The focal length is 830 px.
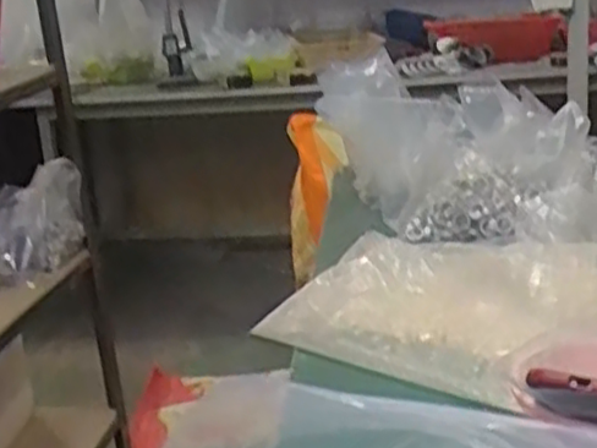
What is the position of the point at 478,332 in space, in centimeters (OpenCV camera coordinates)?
(19.7, 11.8, 89.7)

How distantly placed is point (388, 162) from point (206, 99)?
1.040 meters

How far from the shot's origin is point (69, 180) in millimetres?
1451

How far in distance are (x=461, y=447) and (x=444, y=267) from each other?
583 millimetres

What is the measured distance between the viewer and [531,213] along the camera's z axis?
0.998 meters

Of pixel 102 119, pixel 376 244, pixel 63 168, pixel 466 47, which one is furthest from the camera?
pixel 466 47

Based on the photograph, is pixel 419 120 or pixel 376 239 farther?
pixel 419 120

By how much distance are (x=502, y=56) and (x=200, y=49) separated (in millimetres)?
866

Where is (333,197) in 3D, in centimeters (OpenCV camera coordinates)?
(5.8, -4.4, 138.2)

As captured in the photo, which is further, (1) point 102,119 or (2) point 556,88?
(1) point 102,119

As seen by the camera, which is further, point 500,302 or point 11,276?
point 11,276

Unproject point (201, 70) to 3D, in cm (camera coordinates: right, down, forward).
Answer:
(-27.1, -42.8, 231.0)

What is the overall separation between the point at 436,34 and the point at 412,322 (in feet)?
5.312

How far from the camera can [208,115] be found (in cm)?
224.5

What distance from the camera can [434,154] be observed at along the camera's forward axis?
1.235 metres

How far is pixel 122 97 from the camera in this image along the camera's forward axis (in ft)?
6.928

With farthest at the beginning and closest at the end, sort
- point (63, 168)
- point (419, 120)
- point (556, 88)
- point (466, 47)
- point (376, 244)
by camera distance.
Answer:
point (466, 47) > point (556, 88) > point (63, 168) > point (419, 120) > point (376, 244)

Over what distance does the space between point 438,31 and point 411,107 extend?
1070mm

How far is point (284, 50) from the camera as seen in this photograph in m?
2.340

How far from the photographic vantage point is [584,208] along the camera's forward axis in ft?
3.264

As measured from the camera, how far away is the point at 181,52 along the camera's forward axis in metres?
2.275

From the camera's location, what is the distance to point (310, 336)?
86.8cm

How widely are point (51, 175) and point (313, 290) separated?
657 mm
